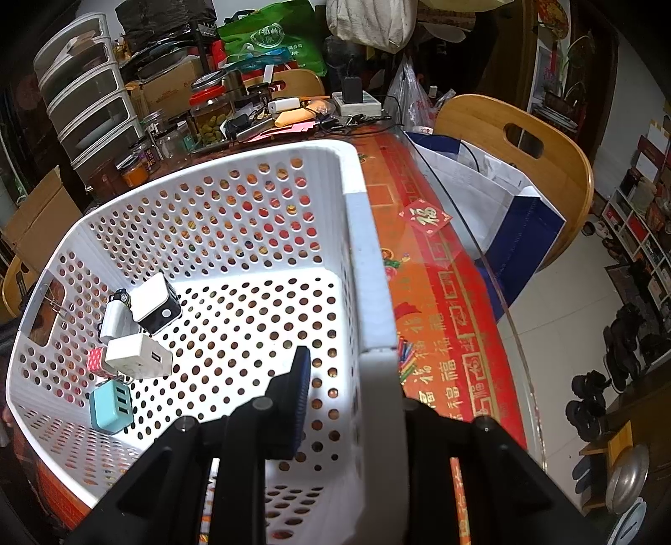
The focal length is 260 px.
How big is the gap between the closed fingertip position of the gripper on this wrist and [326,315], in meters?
0.08

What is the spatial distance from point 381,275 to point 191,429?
8.2 cm

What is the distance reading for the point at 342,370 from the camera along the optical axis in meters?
0.18

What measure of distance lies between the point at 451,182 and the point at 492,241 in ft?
0.42

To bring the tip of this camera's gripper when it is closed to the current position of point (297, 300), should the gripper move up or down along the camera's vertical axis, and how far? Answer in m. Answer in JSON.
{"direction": "up", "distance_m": 0.026}

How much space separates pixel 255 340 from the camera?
0.20 meters

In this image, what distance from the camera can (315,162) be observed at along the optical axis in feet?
0.51

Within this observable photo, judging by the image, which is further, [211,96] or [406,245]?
[211,96]

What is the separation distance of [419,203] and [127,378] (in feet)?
1.27

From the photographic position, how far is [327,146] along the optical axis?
0.14 meters

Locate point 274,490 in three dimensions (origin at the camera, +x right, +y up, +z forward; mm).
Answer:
(-38, -131, 126)

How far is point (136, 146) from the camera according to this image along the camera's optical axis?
0.44 meters

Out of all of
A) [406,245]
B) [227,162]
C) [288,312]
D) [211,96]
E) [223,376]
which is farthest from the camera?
[211,96]

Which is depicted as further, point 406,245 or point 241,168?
point 406,245

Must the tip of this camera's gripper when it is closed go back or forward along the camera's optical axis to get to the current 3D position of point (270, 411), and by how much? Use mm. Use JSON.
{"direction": "back", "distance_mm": 49}

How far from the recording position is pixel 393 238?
26.8 centimetres

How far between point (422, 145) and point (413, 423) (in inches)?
21.36

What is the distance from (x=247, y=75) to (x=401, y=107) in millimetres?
640

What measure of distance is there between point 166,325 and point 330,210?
0.628 ft

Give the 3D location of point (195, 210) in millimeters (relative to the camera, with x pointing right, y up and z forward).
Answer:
(-115, 65, 188)

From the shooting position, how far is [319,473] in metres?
0.14

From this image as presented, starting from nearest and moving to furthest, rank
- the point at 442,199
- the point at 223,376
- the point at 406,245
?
the point at 223,376
the point at 406,245
the point at 442,199

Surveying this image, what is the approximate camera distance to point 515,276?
16.55 inches

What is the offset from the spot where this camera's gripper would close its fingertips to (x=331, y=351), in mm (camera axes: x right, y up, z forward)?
(-2, -12, 64)

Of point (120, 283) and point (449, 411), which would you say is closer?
point (449, 411)

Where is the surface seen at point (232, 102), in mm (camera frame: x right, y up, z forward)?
(-235, 433, 454)

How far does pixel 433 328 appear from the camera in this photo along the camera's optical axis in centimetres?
20.5
